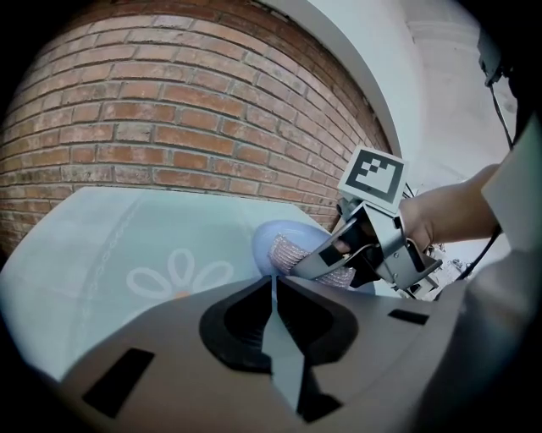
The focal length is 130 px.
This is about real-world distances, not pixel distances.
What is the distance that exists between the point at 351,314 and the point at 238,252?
19.3cm

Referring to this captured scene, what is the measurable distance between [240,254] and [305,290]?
153mm

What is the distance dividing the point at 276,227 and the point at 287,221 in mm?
37

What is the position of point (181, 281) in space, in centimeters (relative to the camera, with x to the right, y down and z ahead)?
(-11.3, 8.3, 13.0)

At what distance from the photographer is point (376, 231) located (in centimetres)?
9.4

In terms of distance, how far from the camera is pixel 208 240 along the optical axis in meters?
0.211

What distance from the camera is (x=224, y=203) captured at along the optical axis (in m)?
0.363

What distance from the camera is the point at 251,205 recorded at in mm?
414

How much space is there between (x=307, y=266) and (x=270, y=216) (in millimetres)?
249

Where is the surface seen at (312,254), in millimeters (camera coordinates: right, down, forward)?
(46, 46, 139)

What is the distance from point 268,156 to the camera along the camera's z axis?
1.385 feet

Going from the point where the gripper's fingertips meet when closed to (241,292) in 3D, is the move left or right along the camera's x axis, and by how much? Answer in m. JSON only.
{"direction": "left", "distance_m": 0.027}

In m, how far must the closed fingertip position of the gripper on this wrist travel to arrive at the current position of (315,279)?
0.060

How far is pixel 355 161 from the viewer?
0.116 meters

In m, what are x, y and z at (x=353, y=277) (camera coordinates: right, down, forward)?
(0.107, 0.082, 0.140)

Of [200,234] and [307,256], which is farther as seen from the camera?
[200,234]

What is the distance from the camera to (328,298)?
62 millimetres

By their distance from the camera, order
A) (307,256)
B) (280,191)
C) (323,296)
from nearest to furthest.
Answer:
(323,296) < (307,256) < (280,191)

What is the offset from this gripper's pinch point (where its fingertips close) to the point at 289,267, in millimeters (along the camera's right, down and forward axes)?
(16, 20, 60)

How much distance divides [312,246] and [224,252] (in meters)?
0.202

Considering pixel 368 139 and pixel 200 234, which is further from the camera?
pixel 368 139

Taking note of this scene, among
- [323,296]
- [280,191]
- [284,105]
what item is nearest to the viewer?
[323,296]

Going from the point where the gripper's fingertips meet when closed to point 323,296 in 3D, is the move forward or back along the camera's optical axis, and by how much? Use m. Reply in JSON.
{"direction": "back", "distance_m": 0.046}

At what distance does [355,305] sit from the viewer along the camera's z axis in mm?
50

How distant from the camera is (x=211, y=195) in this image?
0.377 metres

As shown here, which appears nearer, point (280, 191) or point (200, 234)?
point (200, 234)

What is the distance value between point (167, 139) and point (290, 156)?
1.340ft
